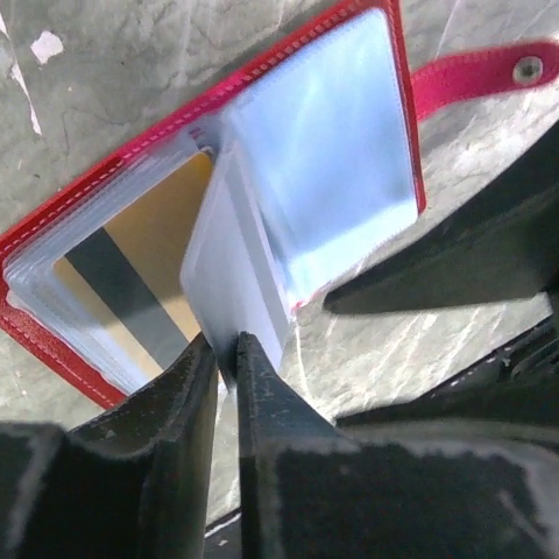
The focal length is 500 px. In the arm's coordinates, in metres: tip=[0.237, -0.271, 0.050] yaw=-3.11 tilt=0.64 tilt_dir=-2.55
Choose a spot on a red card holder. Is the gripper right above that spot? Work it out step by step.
Red card holder: at (519, 66)
Going straight down, the gripper lands at: (192, 303)
Error right in the picture ≈ 0.162 m
Error up in the picture ≈ 0.060 m
Picture right, in the arm's axes = (cos(yaw), sin(yaw)) = (cos(-3.11), sin(-3.11)) = (-1.000, -0.032)
Picture up, in the arm's axes = (-sin(yaw), cos(yaw)) = (0.032, -1.000)
Move = error right × picture right + error up × picture up = 0.162 × (-1.000, -0.032) + 0.060 × (0.032, -1.000) = (-0.160, -0.065) m
New position = tip + move = (0.237, -0.271) + (-0.160, -0.065) = (0.077, -0.336) m
Distance to move = √((-0.160)² + (-0.065)²) = 0.173 m
Lined up (within 0.02 m)? 0.173 ≥ 0.02, so no
